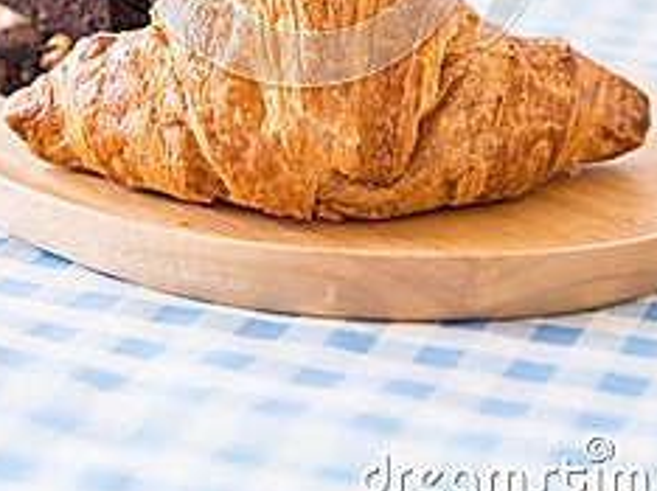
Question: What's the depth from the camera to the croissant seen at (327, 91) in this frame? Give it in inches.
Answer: Approximately 29.2 in.

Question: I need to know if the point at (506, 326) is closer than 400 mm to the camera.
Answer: No

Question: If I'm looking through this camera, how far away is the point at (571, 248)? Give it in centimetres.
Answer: Maybe 72.3 cm.

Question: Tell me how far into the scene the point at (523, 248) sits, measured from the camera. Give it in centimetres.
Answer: The depth is 72.9 cm.

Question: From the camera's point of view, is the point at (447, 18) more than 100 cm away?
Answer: No

